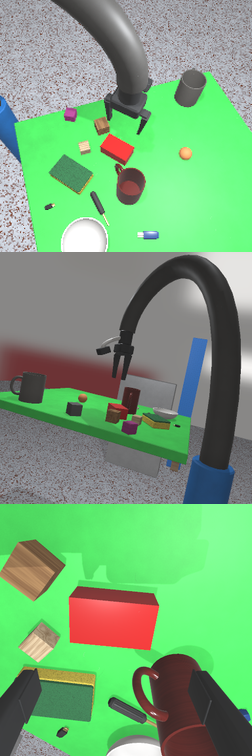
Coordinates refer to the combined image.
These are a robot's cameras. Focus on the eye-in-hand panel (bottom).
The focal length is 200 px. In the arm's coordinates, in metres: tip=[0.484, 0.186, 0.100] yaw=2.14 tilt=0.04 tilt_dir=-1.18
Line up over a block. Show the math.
Block: at (112, 617)
Going straight down, the gripper lands at: (119, 608)
Gap right in the picture ≈ -0.006 m
Gap up in the picture ≈ -0.010 m
Picture right, in the arm's axes = (cos(yaw), sin(yaw)) = (cos(2.14), sin(2.14)) = (-0.539, 0.842)
Picture up, in the arm's axes = (-sin(yaw), cos(yaw)) = (-0.842, -0.539)
Move = gap right × picture right + gap up × picture up = -0.006 × (-0.539, 0.842) + (-0.010) × (-0.842, -0.539) = (0.012, 0.000) m
Target = tip + move = (0.484, 0.186) + (0.012, 0.000) = (0.496, 0.186) m
Distance to move = √(0.012² + 0.000²) = 0.012 m
Lined up already (within 0.02 m)? 0.012 < 0.02, so yes
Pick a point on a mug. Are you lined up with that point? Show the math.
Mug: at (173, 707)
Going straight down, the gripper lands at: (119, 608)
Gap right in the picture ≈ 0.057 m
Gap up in the picture ≈ -0.086 m
Picture right, in the arm's axes = (cos(yaw), sin(yaw)) = (cos(2.14), sin(2.14)) = (-0.539, 0.842)
Picture up, in the arm's axes = (-sin(yaw), cos(yaw)) = (-0.842, -0.539)
Move = gap right × picture right + gap up × picture up = 0.057 × (-0.539, 0.842) + (-0.086) × (-0.842, -0.539) = (0.042, 0.094) m
Target = tip + move = (0.484, 0.186) + (0.042, 0.094) = (0.526, 0.280) m
Distance to move = √(0.042² + 0.094²) = 0.103 m
Lined up (within 0.02 m)? 0.103 ≥ 0.02, so no
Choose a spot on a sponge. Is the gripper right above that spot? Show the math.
Sponge: at (64, 694)
Going straight down, the gripper lands at: (119, 608)
Gap right in the picture ≈ -0.071 m
Gap up in the picture ≈ -0.129 m
Picture right, in the arm's axes = (cos(yaw), sin(yaw)) = (cos(2.14), sin(2.14)) = (-0.539, 0.842)
Picture up, in the arm's axes = (-sin(yaw), cos(yaw)) = (-0.842, -0.539)
Move = gap right × picture right + gap up × picture up = -0.071 × (-0.539, 0.842) + (-0.129) × (-0.842, -0.539) = (0.147, 0.010) m
Target = tip + move = (0.484, 0.186) + (0.147, 0.010) = (0.631, 0.196) m
Distance to move = √(0.147² + 0.010²) = 0.147 m
Lined up (within 0.02 m)? 0.147 ≥ 0.02, so no
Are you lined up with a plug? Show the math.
Plug: at (62, 732)
Going straight down, the gripper lands at: (119, 608)
Gap right in the picture ≈ -0.093 m
Gap up in the picture ≈ -0.240 m
Picture right, in the arm's axes = (cos(yaw), sin(yaw)) = (cos(2.14), sin(2.14)) = (-0.539, 0.842)
Picture up, in the arm's axes = (-sin(yaw), cos(yaw)) = (-0.842, -0.539)
Move = gap right × picture right + gap up × picture up = -0.093 × (-0.539, 0.842) + (-0.240) × (-0.842, -0.539) = (0.252, 0.051) m
Target = tip + move = (0.484, 0.186) + (0.252, 0.051) = (0.736, 0.237) m
Distance to move = √(0.252² + 0.051²) = 0.257 m
Lined up (within 0.02 m)? 0.257 ≥ 0.02, so no
